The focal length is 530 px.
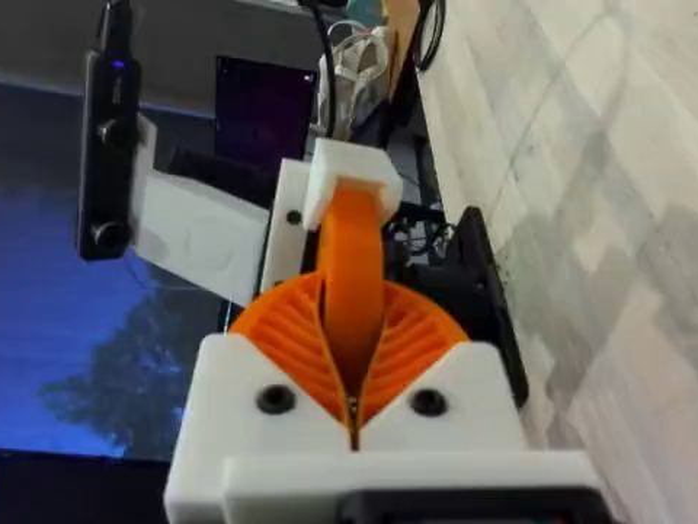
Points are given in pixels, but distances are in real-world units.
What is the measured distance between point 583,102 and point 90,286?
2.420m

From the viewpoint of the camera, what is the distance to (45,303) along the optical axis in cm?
227.7

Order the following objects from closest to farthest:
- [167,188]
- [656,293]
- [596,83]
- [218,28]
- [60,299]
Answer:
[656,293] < [167,188] < [596,83] < [60,299] < [218,28]

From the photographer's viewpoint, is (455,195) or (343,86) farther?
(343,86)

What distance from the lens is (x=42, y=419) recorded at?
2.035 metres

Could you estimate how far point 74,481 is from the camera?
5.253 ft

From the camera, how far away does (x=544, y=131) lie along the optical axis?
0.401m

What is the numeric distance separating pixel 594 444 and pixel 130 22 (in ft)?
1.126

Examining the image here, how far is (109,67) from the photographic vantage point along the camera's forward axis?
27.9 centimetres

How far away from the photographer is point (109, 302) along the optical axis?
235.1cm

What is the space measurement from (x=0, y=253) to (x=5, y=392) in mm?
659

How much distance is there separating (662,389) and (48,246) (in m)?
2.658

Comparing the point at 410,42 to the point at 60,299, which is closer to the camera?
the point at 410,42

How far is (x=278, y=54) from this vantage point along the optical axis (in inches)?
111.45

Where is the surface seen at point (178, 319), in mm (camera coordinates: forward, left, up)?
(2384, 770, -259)

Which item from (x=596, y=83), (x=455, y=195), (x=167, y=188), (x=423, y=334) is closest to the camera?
(x=423, y=334)

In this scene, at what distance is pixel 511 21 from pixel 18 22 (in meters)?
3.084

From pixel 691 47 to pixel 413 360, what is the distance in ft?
0.759

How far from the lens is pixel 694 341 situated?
24.5 centimetres

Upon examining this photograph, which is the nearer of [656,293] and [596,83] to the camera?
[656,293]

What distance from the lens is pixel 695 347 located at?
0.799ft

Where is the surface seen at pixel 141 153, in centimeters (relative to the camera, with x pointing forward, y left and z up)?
(30.2, 11.9, 6.2)

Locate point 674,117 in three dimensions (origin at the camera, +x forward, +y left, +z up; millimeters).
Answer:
(275, -167, 74)
